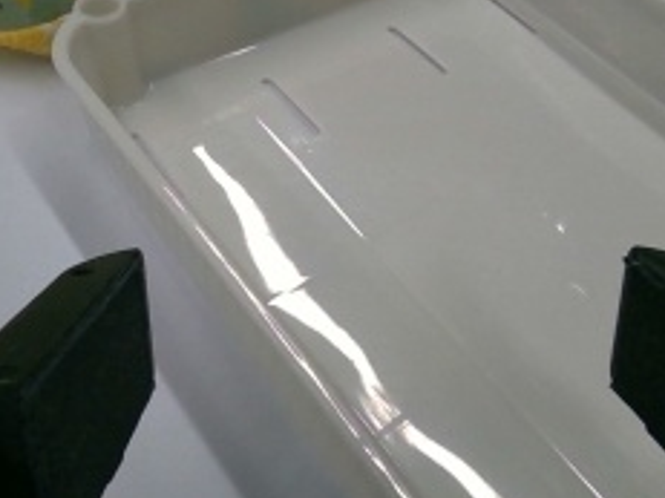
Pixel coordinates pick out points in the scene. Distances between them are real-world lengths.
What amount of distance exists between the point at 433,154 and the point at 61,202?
5.07 inches

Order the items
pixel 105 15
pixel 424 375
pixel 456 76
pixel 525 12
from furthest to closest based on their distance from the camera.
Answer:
pixel 525 12 > pixel 456 76 > pixel 105 15 > pixel 424 375

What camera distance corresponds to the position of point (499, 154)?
0.232 metres

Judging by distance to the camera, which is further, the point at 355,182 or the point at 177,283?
the point at 355,182

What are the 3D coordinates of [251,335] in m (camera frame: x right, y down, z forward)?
(-0.021, 0.022, 0.163)

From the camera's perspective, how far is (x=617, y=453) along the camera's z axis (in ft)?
0.570

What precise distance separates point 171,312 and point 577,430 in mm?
121

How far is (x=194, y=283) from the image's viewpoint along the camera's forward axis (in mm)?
189

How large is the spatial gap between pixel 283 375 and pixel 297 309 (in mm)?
35

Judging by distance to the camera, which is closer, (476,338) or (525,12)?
(476,338)

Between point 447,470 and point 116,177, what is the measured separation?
13.8cm

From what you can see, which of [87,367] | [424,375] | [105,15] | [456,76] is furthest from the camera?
[456,76]

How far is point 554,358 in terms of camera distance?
0.188 m

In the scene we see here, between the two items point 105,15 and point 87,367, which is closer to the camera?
point 87,367

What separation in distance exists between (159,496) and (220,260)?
0.062 metres

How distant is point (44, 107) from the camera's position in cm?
22.3

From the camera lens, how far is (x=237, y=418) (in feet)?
0.556

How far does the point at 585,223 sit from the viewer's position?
0.714 ft

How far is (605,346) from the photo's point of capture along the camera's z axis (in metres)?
0.192

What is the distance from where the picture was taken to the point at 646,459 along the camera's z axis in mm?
174

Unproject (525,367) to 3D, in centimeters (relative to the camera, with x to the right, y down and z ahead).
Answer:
(5.7, 3.5, 18.5)

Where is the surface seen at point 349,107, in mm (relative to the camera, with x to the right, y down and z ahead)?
(6, -53, 236)

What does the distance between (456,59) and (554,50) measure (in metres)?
0.046
